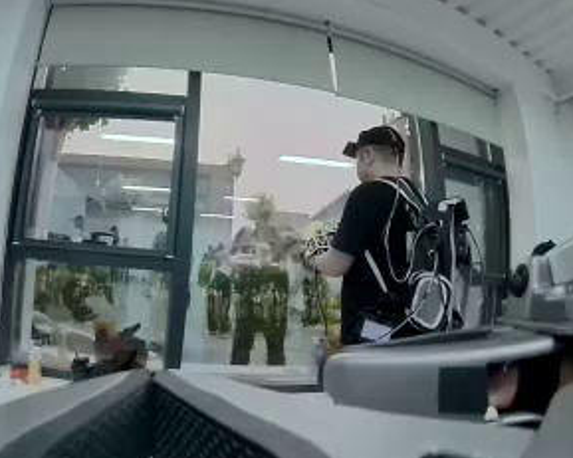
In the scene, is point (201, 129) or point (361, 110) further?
point (361, 110)

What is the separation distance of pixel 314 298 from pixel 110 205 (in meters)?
1.27

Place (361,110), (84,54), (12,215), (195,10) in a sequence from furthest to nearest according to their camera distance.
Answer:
(361,110) > (195,10) > (84,54) > (12,215)

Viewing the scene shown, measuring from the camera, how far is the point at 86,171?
1.30 meters

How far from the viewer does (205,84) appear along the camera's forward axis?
5.215 feet

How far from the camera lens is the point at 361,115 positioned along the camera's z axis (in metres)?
2.05

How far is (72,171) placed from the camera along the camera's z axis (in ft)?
4.15

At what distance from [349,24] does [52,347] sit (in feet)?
9.03

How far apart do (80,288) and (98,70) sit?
1266 mm

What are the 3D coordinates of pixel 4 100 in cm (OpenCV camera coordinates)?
(-122.0, -63.6, 88.9)

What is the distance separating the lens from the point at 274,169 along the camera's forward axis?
174.5cm

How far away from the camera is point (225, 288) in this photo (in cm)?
158.9

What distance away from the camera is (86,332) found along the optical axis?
128.6 centimetres

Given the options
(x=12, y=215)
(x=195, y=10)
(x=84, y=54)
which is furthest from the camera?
(x=195, y=10)

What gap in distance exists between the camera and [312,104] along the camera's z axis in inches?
74.41

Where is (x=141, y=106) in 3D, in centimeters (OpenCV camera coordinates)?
(-72.1, -67.6, 139.9)

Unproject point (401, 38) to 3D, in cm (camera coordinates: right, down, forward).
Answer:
(92.2, -132.1, 209.7)

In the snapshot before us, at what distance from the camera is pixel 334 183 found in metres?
1.91

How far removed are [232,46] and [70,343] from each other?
1950 mm

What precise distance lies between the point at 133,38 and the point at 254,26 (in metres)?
0.75

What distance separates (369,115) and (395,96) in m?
0.25

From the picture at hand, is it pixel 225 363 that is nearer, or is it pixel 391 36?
pixel 225 363

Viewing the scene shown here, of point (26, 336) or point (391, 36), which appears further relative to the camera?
point (391, 36)
